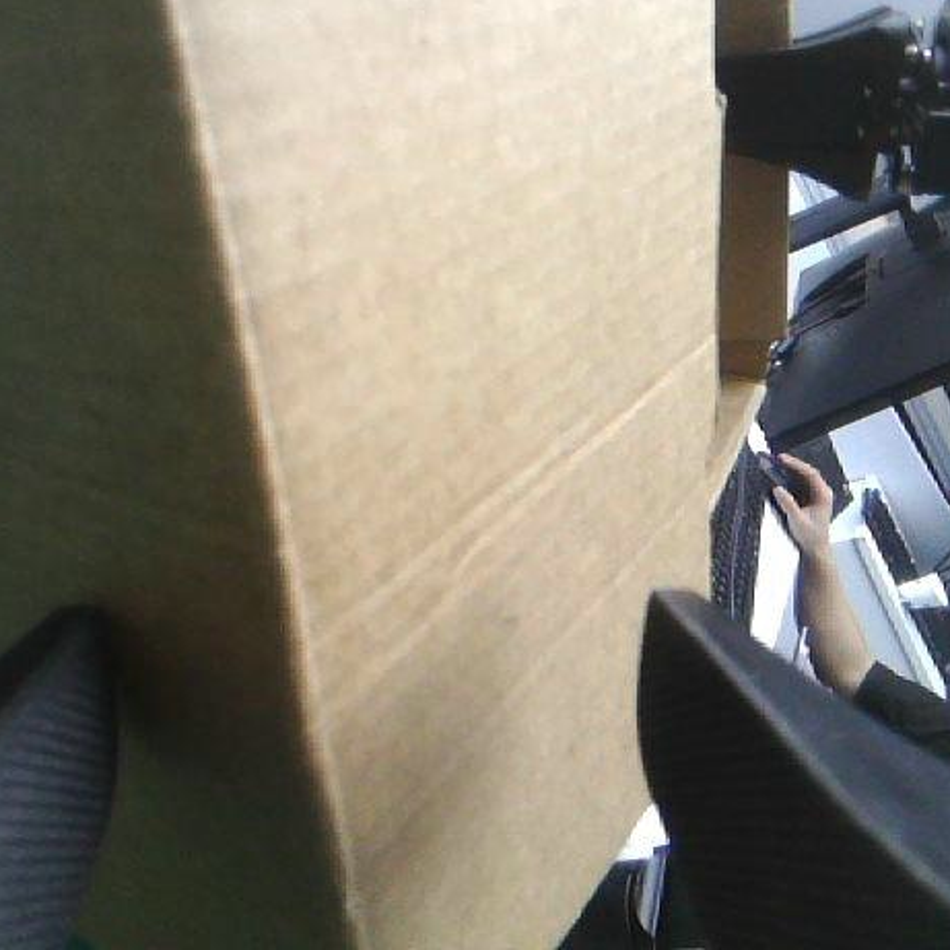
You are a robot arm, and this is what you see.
In its own frame, the gripper should go toward the creased board at pixel <437, 374> by 1 centimetre right and 3 centimetres up.
